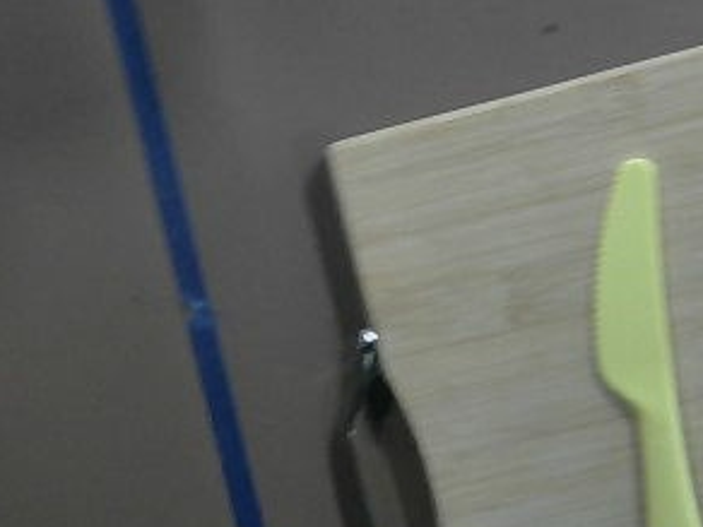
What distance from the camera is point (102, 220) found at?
37.9 centimetres

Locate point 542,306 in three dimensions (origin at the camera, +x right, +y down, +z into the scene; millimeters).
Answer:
(62, 14, 370)

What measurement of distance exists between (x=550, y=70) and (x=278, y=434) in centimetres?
15.4

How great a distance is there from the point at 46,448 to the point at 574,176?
20.2 centimetres

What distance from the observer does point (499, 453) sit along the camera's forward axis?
1.236ft

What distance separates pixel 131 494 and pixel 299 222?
0.113 m

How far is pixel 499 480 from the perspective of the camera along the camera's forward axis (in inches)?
14.87

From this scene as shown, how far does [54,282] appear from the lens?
381mm

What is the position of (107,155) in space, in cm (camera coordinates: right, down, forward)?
(-8.3, -3.7, 37.7)

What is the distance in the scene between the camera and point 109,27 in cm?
37.2

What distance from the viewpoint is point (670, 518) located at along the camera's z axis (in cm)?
37.7

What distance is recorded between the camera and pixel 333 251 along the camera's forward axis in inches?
15.04

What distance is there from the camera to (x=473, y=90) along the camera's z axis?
0.376 metres

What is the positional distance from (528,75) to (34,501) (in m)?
0.225

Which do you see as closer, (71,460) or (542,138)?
(542,138)

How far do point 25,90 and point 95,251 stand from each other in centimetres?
6.0

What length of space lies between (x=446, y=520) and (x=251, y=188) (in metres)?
0.130

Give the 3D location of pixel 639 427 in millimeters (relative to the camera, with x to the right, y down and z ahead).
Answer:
(93, 53, 375)

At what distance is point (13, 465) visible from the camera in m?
0.388
